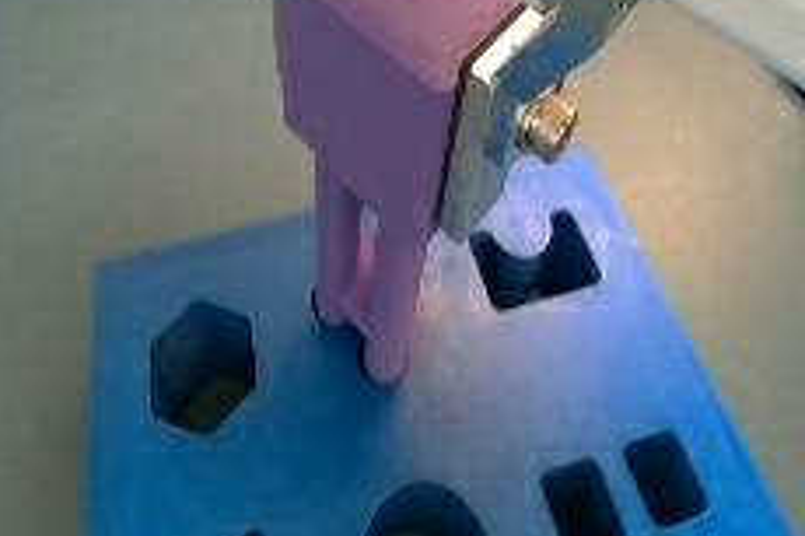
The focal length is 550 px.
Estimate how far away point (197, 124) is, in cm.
33.1
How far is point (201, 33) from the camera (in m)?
0.371
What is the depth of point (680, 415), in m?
0.200
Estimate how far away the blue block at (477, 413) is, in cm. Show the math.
Real size ≈ 23.0 cm
Edge pixels: (92, 413), (722, 413)
Size in pixels = 722 − 92 = 630 px
Distance from the camera = focal length × real size ÷ size in pixels = 550 × 23.0 ÷ 630 = 20.1 cm
